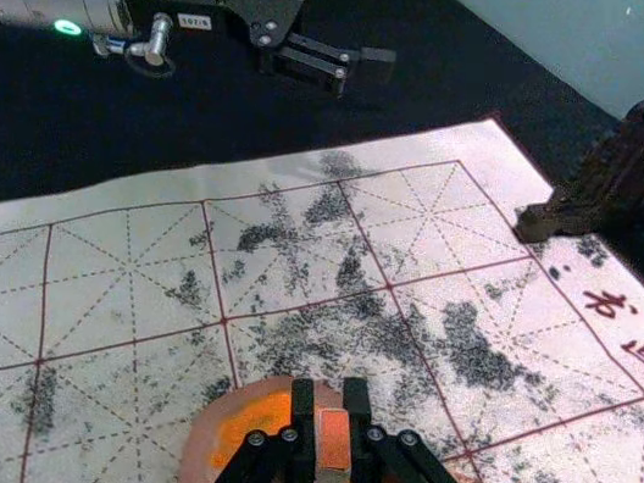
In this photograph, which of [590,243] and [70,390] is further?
[590,243]

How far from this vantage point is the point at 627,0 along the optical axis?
0.39 meters

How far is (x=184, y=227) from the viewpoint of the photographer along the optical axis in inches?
12.25

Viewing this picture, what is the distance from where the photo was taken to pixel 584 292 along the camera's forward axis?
0.29 metres

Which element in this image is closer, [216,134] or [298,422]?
[298,422]

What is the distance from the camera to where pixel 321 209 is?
33.0cm

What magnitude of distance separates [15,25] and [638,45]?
1.447 ft

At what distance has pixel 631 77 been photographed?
1.289 ft

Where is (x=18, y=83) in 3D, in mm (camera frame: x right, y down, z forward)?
(-272, -142, 418)

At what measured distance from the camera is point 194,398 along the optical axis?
237mm

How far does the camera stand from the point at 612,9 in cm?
39.7

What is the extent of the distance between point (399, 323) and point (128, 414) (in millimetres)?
148

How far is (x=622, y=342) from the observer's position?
0.27m

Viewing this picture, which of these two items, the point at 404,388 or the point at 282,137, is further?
the point at 282,137

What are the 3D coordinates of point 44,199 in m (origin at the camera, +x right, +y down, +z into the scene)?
(-0.191, -0.029, 0.323)

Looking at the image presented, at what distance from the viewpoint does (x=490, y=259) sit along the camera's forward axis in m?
0.30

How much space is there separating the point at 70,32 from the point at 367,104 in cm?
23.7

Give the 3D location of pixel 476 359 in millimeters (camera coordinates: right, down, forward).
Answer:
(81, 62, 256)

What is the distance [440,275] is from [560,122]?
0.21 meters

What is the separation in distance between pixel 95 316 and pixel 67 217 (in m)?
0.09

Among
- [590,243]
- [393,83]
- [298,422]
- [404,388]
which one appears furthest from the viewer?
[393,83]

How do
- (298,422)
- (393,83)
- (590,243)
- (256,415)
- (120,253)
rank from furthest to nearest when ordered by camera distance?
(393,83)
(590,243)
(120,253)
(256,415)
(298,422)

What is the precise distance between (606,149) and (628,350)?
0.362 feet
